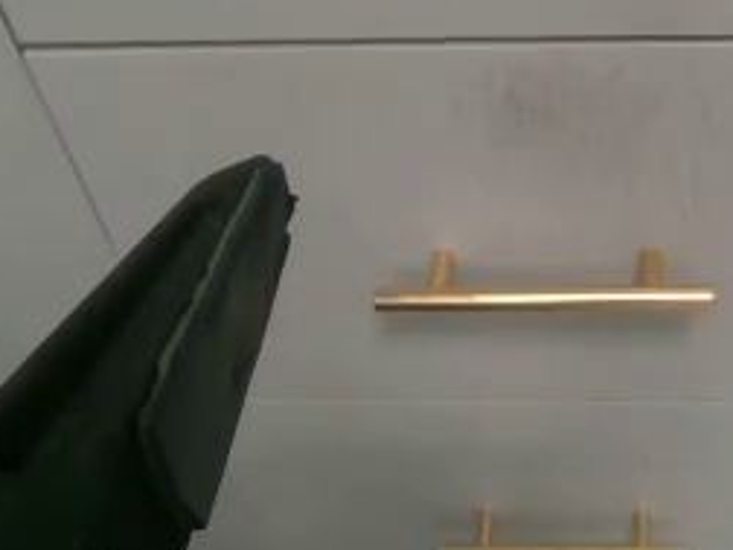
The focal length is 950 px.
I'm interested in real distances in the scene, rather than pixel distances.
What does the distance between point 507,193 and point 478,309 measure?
0.06 meters

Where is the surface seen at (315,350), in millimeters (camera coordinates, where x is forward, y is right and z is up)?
(542, -25, -40)

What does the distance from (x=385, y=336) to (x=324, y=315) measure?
0.03 meters

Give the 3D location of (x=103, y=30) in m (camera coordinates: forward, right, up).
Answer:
(0.403, -0.101, 0.098)

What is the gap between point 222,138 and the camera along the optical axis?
0.44 m

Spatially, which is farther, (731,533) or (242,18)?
(731,533)

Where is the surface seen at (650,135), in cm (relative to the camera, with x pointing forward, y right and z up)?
(39.6, 12.2, 6.0)

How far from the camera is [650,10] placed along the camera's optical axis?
0.36 meters

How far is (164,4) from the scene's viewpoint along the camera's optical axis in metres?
0.39

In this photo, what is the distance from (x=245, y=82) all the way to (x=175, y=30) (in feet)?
0.11

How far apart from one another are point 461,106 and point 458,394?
20.4cm

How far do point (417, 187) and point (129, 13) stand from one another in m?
0.14

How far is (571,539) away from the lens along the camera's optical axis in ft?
2.16

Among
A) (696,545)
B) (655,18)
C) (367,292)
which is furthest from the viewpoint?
(696,545)

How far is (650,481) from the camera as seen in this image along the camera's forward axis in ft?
1.93

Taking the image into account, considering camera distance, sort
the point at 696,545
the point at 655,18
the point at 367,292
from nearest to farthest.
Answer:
1. the point at 655,18
2. the point at 367,292
3. the point at 696,545

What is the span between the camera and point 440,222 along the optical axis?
454mm

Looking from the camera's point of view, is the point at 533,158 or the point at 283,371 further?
the point at 283,371

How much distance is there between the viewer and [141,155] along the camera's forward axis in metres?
0.45

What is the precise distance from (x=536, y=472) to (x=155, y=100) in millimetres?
327

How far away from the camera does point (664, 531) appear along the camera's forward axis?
63.5cm

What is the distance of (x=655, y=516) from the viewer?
62.0 centimetres
